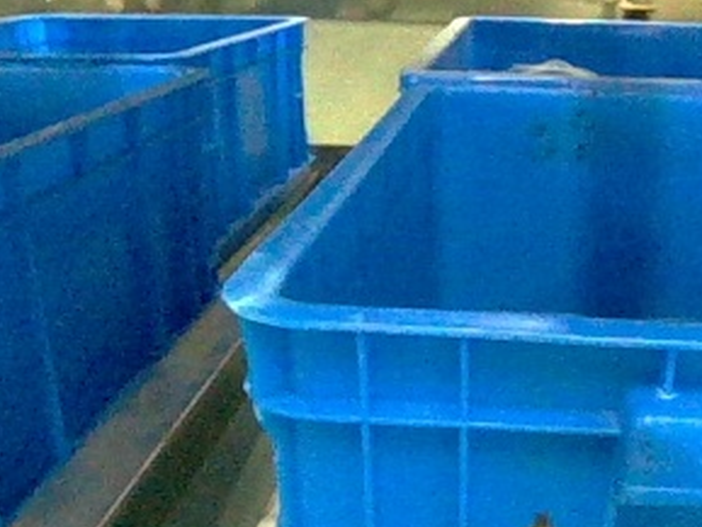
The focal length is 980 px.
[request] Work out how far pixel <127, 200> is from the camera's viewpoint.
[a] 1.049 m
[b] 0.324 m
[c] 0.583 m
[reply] c
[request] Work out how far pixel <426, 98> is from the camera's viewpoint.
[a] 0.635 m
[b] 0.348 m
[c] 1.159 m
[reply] a
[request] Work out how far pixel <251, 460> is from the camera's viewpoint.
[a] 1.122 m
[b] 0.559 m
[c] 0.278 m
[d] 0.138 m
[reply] b
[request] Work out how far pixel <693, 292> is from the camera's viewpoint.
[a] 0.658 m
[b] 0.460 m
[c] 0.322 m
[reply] a
